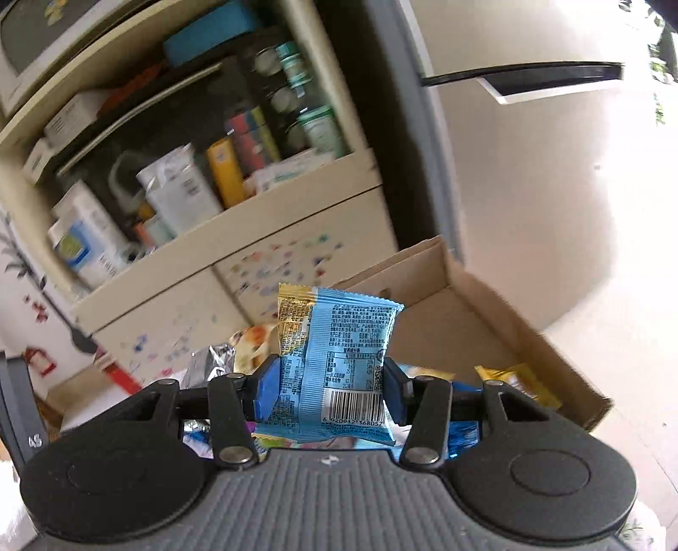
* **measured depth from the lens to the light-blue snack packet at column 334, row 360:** 0.132 m.
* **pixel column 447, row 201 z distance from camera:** 0.429 m.
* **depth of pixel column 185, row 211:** 0.383 m.
